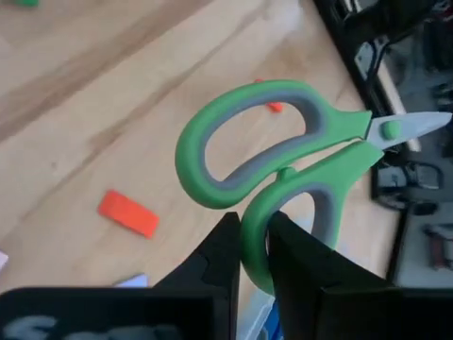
[INFO] the orange-red eraser at x=118, y=208 width estimate: 2.0 cm
[INFO] length (the orange-red eraser at x=118, y=208): 5.1 cm
